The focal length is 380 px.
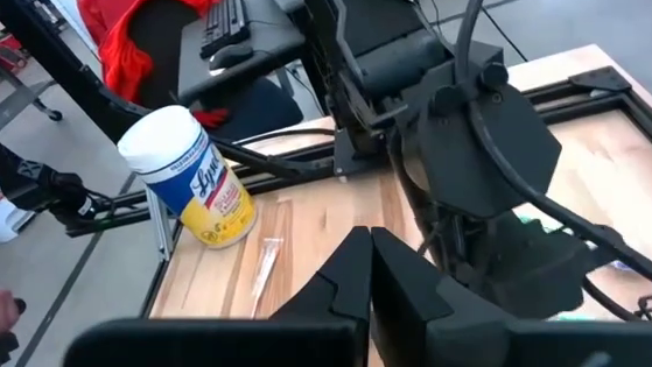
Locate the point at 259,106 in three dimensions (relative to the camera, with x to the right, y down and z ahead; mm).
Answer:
(-266, -309, 1516)

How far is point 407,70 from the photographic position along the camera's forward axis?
24.5cm

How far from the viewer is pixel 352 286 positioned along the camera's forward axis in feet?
0.23

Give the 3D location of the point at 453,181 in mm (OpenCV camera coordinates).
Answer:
(59, -1, 174)

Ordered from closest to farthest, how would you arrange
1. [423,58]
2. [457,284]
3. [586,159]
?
[457,284] → [423,58] → [586,159]

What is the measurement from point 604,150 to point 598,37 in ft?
6.62

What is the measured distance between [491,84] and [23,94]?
4.38 m

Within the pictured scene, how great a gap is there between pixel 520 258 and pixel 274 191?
0.51 meters

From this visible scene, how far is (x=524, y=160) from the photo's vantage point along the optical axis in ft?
0.57

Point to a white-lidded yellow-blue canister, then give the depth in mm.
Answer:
[194,176], 520 mm

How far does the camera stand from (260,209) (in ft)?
2.13

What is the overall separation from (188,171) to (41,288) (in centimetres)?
214.4

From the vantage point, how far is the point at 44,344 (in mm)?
1766

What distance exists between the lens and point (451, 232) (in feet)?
0.76

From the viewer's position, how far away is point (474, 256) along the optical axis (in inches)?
8.97

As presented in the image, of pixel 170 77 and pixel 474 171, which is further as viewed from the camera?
pixel 170 77

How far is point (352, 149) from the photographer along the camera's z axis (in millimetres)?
629
